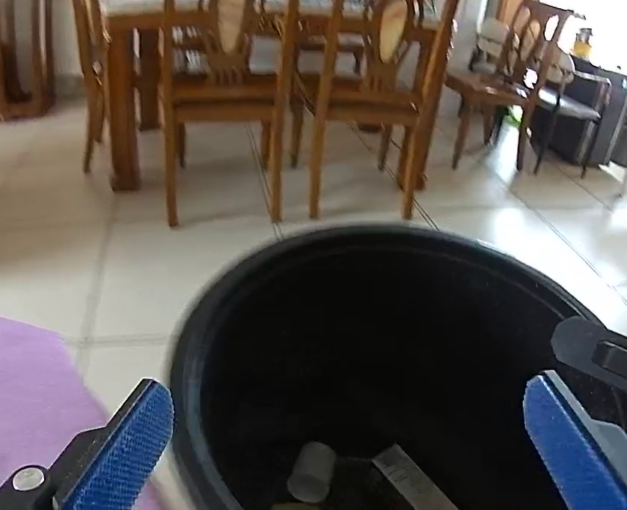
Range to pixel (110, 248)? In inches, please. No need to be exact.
60 inches
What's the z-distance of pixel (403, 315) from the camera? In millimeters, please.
376 millimeters
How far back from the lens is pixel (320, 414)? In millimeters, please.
430 millimeters
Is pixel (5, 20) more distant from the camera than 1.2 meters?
yes
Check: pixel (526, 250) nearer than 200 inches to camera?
yes
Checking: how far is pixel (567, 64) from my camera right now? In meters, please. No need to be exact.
2.12 meters
